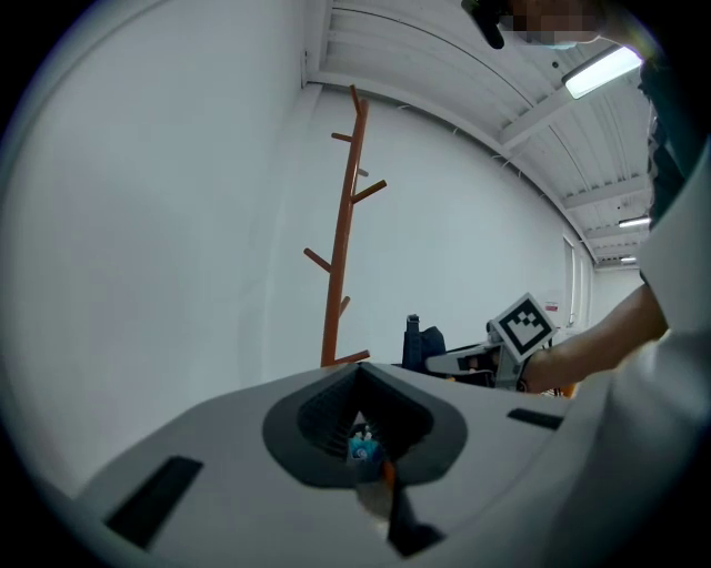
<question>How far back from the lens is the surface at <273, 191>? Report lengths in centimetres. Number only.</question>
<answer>75.2</answer>
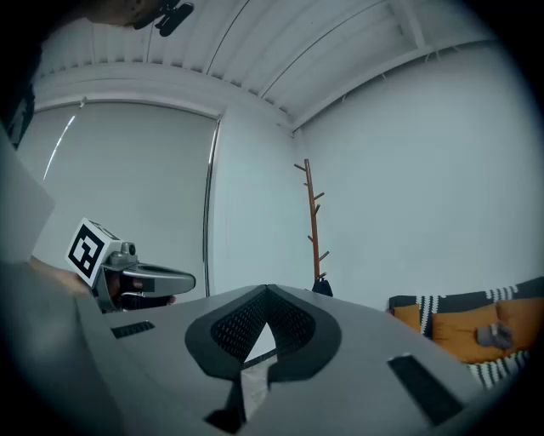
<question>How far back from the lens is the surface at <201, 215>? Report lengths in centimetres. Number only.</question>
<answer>99.5</answer>
